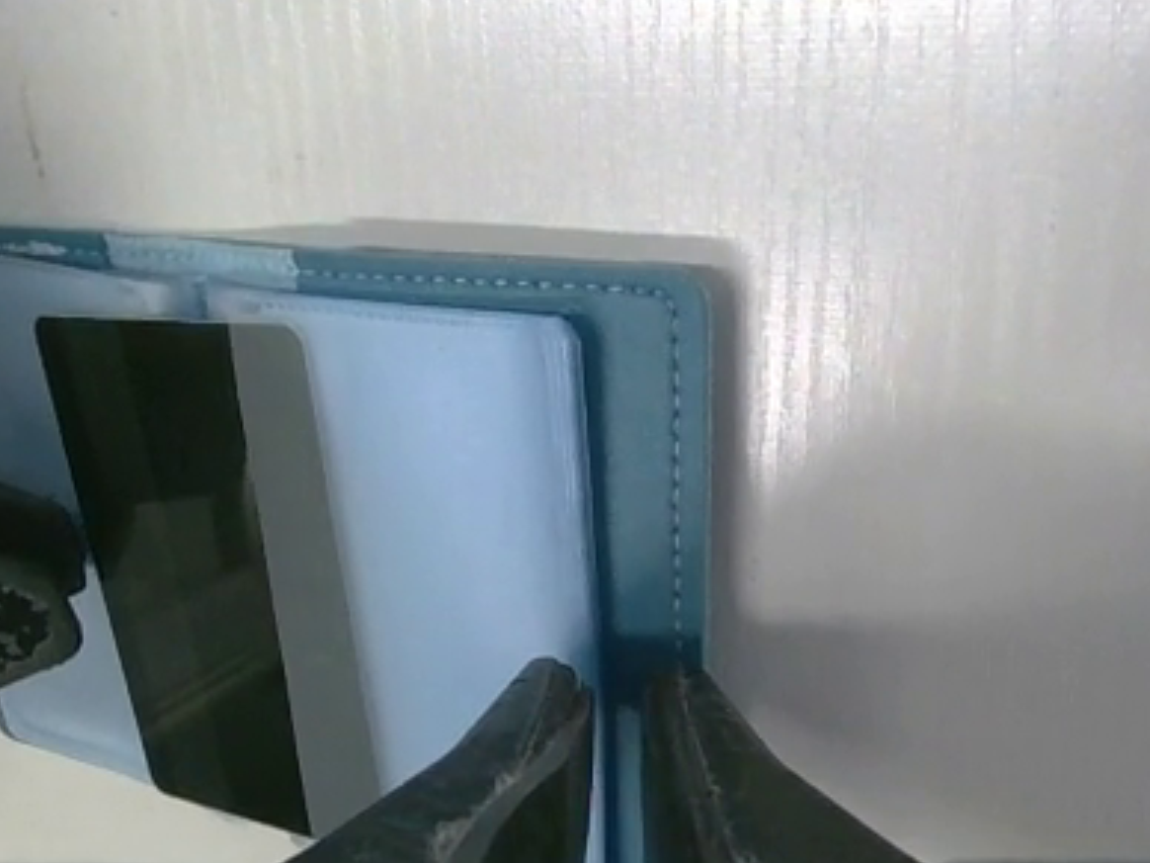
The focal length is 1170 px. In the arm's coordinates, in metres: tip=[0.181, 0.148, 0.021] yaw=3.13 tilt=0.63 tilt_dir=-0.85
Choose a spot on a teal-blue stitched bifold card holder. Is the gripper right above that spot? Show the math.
Teal-blue stitched bifold card holder: at (366, 475)
Where the gripper would land: (648, 649)
Gap right in the picture: about -0.041 m
Gap up in the picture: about 0.020 m
Picture right, in the arm's axes = (cos(yaw), sin(yaw)) = (cos(3.13), sin(3.13)) = (-1.000, 0.012)
Picture up, in the arm's axes = (-sin(yaw), cos(yaw)) = (-0.012, -1.000)
Move = gap right * picture right + gap up * picture up = -0.041 * (-1.000, 0.012) + 0.020 * (-0.012, -1.000) = (0.041, -0.020) m
New position = tip + move = (0.181, 0.148) + (0.041, -0.020) = (0.222, 0.128) m
Length of the move = sqrt(0.041^2 + (-0.020)^2) = 0.046 m
Lined up (within 0.02 m)? 0.046 >= 0.02, so no
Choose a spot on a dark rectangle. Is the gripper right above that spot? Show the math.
Dark rectangle: at (149, 416)
Where the gripper would land: (648, 649)
Gap right in the picture: about -0.081 m
Gap up in the picture: about 0.023 m
Picture right, in the arm's axes = (cos(yaw), sin(yaw)) = (cos(3.13), sin(3.13)) = (-1.000, 0.012)
Picture up, in the arm's axes = (-sin(yaw), cos(yaw)) = (-0.012, -1.000)
Move = gap right * picture right + gap up * picture up = -0.081 * (-1.000, 0.012) + 0.023 * (-0.012, -1.000) = (0.081, -0.024) m
New position = tip + move = (0.181, 0.148) + (0.081, -0.024) = (0.262, 0.124) m
Length of the move = sqrt(0.081^2 + (-0.024)^2) = 0.084 m
Lined up (within 0.02 m)? 0.084 >= 0.02, so no
